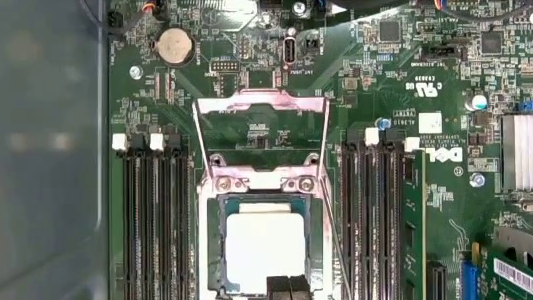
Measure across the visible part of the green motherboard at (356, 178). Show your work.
Physical span ≈ 22.8 cm
Endpoints: (110, 178), (519, 178)
Apparent span = 519 − 110 = 409 px
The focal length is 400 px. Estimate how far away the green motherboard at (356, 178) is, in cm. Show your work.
Distance = focal length × physical span ÷ apparent span = 400 × 22.8 ÷ 409 = 22.3 cm
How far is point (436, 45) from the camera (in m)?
0.23
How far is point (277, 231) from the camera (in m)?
0.22
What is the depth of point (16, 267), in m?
0.15
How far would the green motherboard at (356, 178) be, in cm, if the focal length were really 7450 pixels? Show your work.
Distance = focal length × physical span ÷ apparent span = 7450 × 22.8 ÷ 409 = 415.3 cm
